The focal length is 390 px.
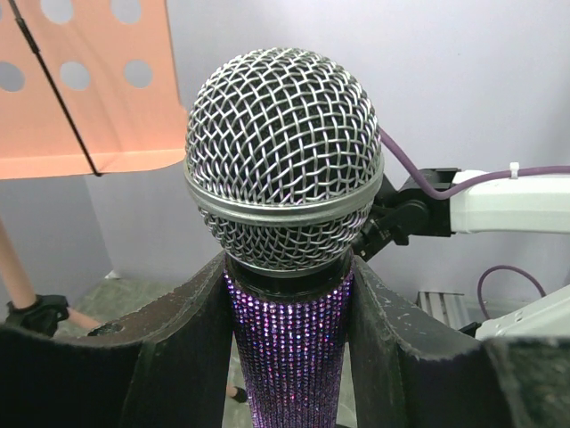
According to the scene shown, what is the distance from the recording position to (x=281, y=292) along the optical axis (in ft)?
0.342

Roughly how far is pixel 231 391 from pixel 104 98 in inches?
18.47

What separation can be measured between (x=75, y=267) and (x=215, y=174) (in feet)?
2.836

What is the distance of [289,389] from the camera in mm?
128

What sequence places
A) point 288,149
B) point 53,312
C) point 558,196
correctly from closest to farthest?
point 288,149 → point 558,196 → point 53,312

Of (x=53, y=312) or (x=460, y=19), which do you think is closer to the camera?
(x=53, y=312)

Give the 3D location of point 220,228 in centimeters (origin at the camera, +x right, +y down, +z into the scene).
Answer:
(-1.5, 0.3, 9.0)

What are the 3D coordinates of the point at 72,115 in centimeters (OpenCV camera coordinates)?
(-15.7, -7.3, 29.6)

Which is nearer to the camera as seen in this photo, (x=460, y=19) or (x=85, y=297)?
(x=460, y=19)

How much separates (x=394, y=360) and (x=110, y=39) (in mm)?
293

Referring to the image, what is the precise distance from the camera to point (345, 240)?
0.307 ft

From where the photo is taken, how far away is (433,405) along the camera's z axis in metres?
0.053

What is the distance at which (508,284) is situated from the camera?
2.466 ft

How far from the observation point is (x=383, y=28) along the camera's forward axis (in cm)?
59.9

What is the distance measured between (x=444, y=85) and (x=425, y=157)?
0.126 metres

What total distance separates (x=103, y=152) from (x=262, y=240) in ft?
0.874

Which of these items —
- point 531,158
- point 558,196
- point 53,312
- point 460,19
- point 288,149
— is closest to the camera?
point 288,149

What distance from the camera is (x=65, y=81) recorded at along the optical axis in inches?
11.24

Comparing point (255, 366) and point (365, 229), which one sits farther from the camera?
point (365, 229)

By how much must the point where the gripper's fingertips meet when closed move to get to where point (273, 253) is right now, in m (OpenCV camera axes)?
(-0.007, -0.009, -0.059)

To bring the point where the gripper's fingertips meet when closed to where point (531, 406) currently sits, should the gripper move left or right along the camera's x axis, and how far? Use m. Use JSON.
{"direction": "right", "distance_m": 0.017}

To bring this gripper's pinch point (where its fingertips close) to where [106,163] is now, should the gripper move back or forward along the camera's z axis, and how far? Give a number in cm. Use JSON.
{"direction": "forward", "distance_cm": 14.7}

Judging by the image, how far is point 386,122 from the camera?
0.663 meters

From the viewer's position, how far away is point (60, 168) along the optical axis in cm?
28.8

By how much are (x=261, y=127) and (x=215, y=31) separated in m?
0.652

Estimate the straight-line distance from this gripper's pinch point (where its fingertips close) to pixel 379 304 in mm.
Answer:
60

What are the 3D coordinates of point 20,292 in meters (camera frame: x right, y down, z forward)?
(-0.265, 0.079, 0.400)
